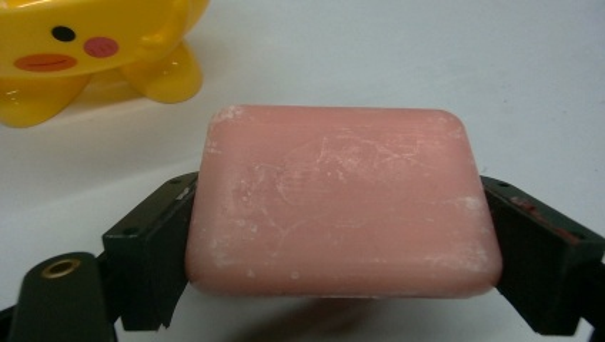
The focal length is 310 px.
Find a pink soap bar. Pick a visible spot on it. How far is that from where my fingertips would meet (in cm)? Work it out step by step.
Where the fingertips would meet: at (329, 191), depth ≈ 11.4 cm
Pink soap bar: at (341, 210), depth ≈ 7.3 cm
Ahead = object depth - fingertip depth = 7.3 - 11.4 = -4.1 cm
Right of the fingertips ≈ 0.0 cm
Down from the fingertips ≈ 0.2 cm
Distance = √(ahead² + right² + down²) = √((-4.1)² + 0.0² + 0.2²) = 4.1 cm
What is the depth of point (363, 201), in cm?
7.4
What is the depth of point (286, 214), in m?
0.07
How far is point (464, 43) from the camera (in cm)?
17.8
